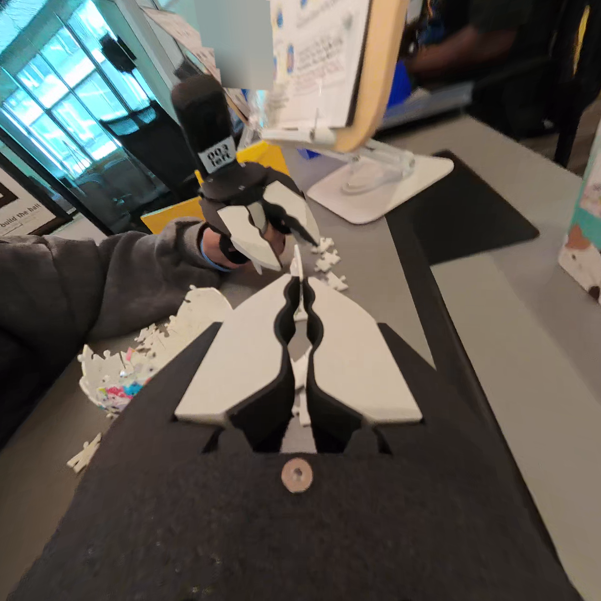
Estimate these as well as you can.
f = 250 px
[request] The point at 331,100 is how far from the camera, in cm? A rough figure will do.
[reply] 26 centimeters.
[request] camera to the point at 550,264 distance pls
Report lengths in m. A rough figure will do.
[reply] 0.21 meters.
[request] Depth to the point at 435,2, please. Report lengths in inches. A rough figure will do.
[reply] 27 inches.
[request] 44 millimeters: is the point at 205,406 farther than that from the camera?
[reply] Yes.
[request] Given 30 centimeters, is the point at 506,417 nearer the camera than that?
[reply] Yes.
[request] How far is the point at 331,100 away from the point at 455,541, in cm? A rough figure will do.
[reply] 32 centimeters.
